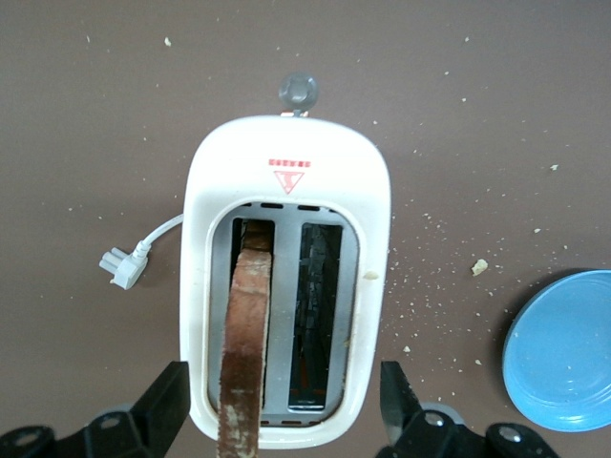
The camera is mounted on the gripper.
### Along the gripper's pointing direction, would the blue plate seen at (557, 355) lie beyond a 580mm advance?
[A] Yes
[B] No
[B]

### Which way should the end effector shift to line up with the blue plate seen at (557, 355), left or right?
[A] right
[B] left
[A]

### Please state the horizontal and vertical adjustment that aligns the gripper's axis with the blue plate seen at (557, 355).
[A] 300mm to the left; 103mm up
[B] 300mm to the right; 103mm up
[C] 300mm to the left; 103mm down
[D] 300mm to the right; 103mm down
[D]

